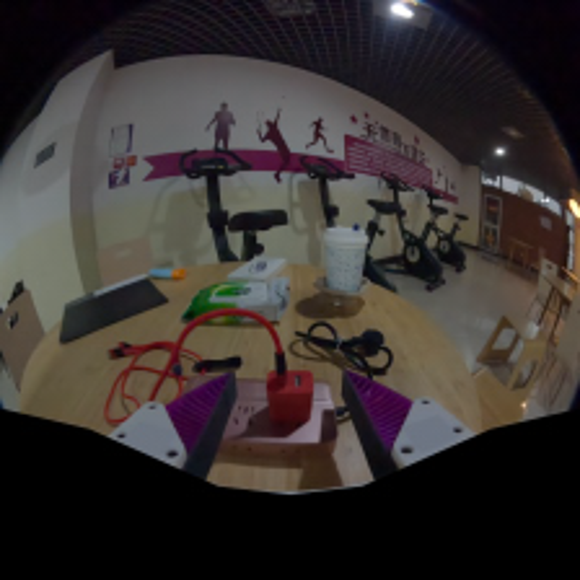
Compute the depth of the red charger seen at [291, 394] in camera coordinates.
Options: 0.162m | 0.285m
0.162m

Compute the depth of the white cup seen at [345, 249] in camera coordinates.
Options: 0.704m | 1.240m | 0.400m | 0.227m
0.400m

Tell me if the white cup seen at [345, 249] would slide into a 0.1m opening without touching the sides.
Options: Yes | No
Yes

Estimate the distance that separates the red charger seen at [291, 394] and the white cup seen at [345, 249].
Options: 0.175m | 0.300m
0.300m

